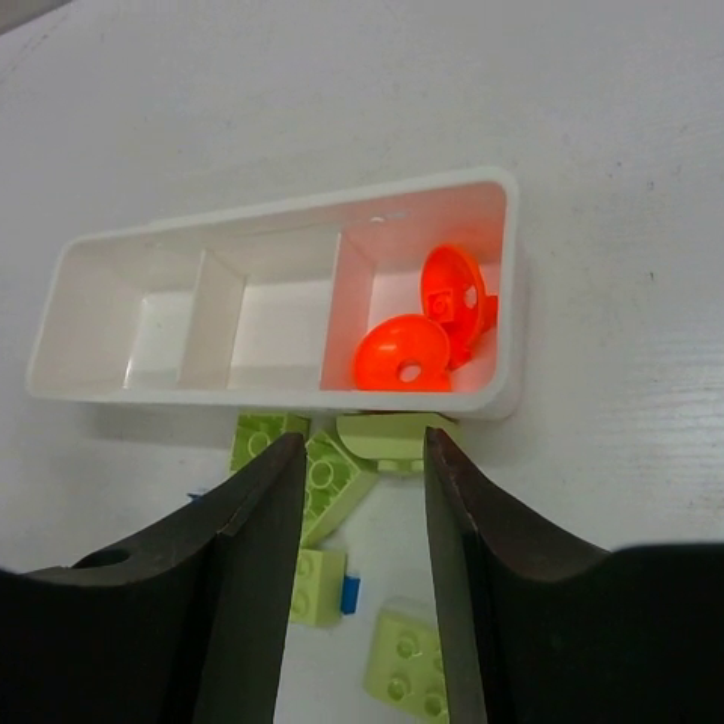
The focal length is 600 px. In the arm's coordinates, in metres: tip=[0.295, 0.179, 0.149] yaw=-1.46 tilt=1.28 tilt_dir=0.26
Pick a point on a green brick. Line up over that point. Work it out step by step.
Green brick: pixel (319, 573)
Going straight down, the gripper lands at: (508, 507)
Gap right in the image ≈ -0.081 m
Gap up in the image ≈ -0.026 m
Image right, in the arm's axes = (cos(yaw), sin(yaw)) = (cos(-1.46), sin(-1.46)) = (0.111, -0.994)
Image up, in the arm's axes = (-sin(yaw), cos(yaw)) = (0.994, 0.111)
Move = gap right × image right + gap up × image up = -0.081 × (0.111, -0.994) + (-0.026) × (0.994, 0.111) = (-0.035, 0.078) m
New position = tip + move = (0.295, 0.179) + (-0.035, 0.078) = (0.260, 0.257) m
Distance to move = √((-0.035)² + 0.078²) = 0.085 m
Lined up already (within 0.02 m)? 0.085 ≥ 0.02, so no
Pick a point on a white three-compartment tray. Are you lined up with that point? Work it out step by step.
White three-compartment tray: pixel (239, 308)
Going straight down, the gripper lands at: (508, 507)
Gap right in the image ≈ -0.145 m
Gap up in the image ≈ 0.124 m
Image right, in the arm's axes = (cos(yaw), sin(yaw)) = (cos(-1.46), sin(-1.46)) = (0.111, -0.994)
Image up, in the arm's axes = (-sin(yaw), cos(yaw)) = (0.994, 0.111)
Move = gap right × image right + gap up × image up = -0.145 × (0.111, -0.994) + 0.124 × (0.994, 0.111) = (0.107, 0.158) m
New position = tip + move = (0.295, 0.179) + (0.107, 0.158) = (0.402, 0.337) m
Distance to move = √(0.107² + 0.158²) = 0.191 m
Lined up (within 0.02 m)? 0.191 ≥ 0.02, so no
